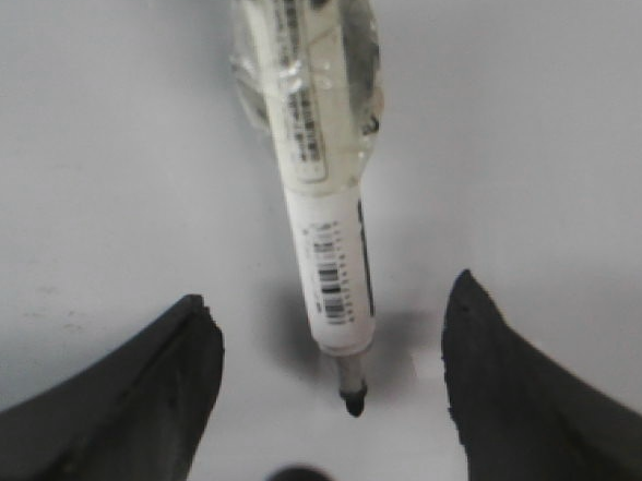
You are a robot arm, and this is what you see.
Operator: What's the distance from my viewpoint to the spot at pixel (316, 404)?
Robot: 16.0 centimeters.
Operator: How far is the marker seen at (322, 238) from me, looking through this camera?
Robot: 11.3 centimeters.
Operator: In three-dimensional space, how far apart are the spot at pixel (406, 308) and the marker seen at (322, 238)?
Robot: 4.7 centimeters.
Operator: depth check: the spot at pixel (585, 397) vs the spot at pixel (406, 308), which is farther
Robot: The spot at pixel (406, 308).
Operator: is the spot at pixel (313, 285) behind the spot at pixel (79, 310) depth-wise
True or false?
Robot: False.
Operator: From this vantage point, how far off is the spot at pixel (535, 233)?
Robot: 14.1 centimeters.
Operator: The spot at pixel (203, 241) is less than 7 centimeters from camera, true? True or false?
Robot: False.
